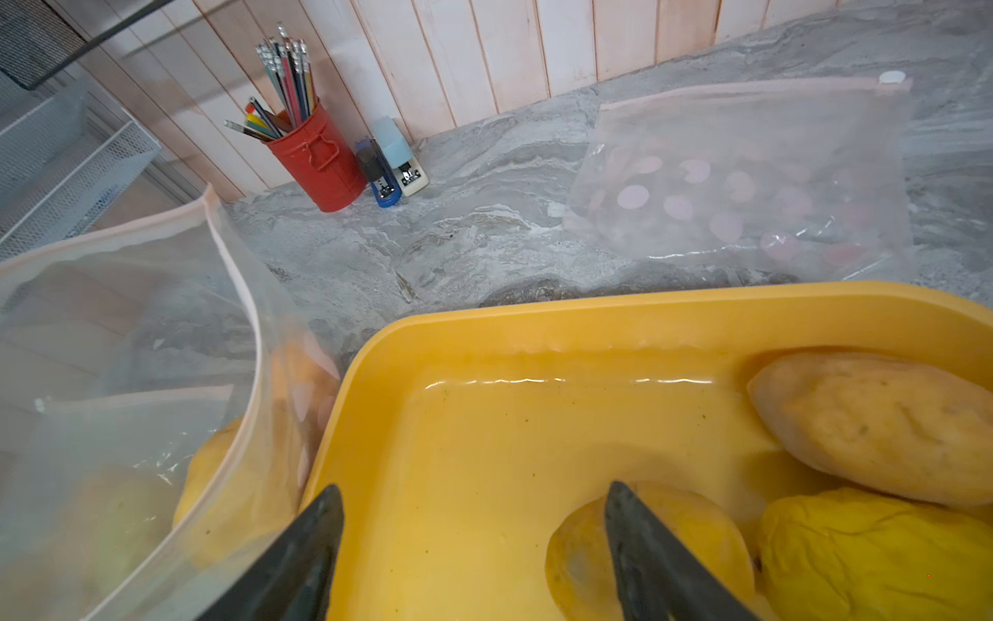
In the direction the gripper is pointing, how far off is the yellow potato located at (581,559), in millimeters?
35 mm
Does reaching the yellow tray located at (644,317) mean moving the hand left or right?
Right
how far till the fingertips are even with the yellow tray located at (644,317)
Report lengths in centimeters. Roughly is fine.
13 cm
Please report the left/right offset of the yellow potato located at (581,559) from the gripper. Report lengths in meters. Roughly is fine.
Right by 0.05 m
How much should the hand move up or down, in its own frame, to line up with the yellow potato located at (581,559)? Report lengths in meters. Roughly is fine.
Down by 0.09 m
